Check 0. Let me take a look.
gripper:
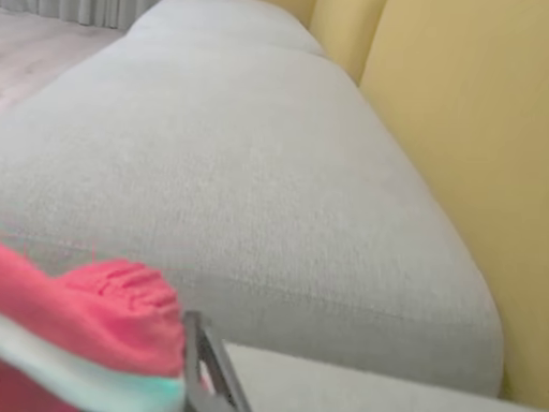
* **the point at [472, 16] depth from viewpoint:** 853mm
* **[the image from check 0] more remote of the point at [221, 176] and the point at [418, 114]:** The point at [418, 114]
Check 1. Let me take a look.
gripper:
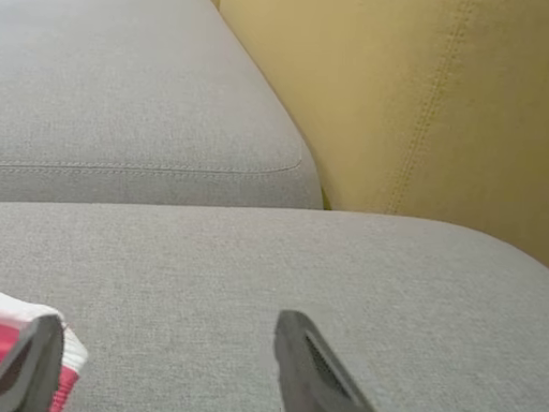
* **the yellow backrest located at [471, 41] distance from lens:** 507mm
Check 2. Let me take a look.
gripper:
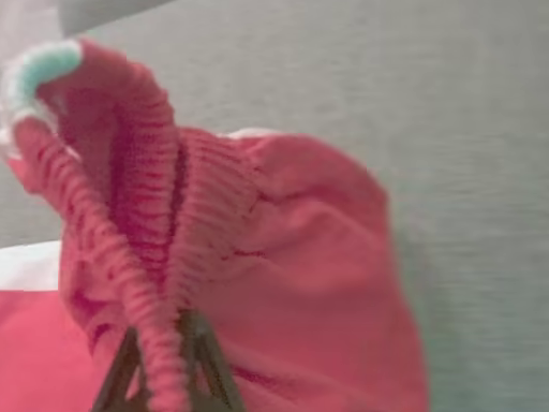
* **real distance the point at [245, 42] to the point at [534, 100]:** 133mm
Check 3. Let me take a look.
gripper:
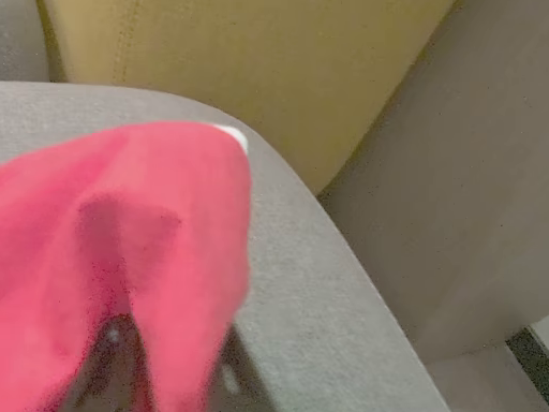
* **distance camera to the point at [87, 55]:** 421mm
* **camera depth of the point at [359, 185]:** 640mm
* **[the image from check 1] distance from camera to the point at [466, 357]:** 293mm
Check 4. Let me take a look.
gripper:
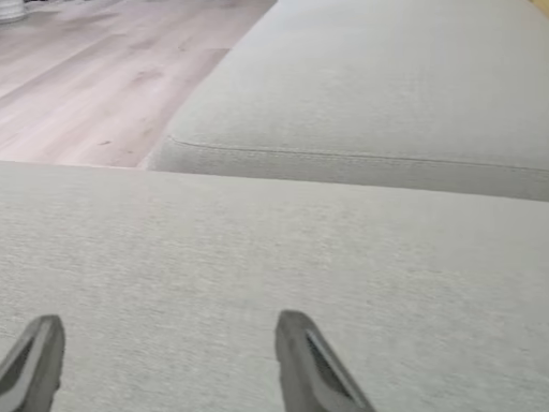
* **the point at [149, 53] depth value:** 2369mm
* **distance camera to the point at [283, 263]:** 301mm
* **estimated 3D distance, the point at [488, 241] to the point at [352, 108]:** 307mm
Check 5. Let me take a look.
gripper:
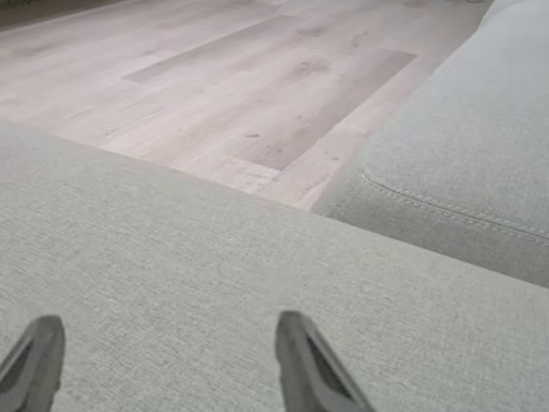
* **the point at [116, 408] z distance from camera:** 195mm
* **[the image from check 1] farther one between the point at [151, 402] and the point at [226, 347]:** The point at [226, 347]
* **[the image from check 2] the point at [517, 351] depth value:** 162mm
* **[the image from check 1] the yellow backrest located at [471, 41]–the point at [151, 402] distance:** 423mm
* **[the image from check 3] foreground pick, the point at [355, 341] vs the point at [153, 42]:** The point at [355, 341]
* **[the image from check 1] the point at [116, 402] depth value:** 209mm
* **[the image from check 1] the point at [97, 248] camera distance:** 314mm
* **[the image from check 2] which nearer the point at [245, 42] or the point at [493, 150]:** The point at [493, 150]
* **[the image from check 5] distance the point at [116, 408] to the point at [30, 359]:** 124mm
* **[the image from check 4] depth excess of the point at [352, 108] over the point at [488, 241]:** 278mm
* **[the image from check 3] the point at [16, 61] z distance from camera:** 386mm
